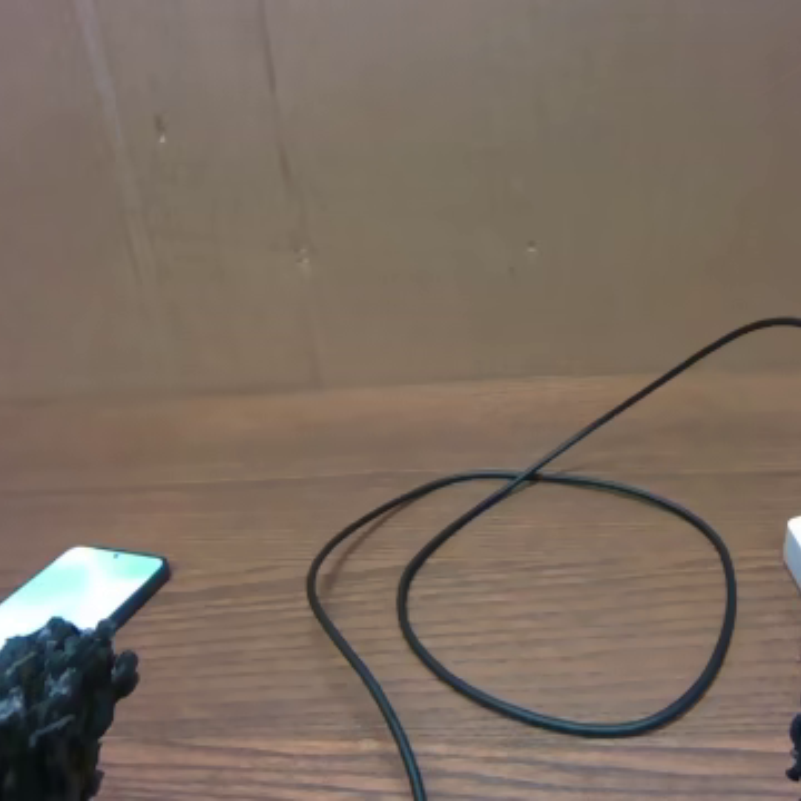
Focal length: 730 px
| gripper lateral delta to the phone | 21.0 cm to the left |
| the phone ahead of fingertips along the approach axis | 25.5 cm |
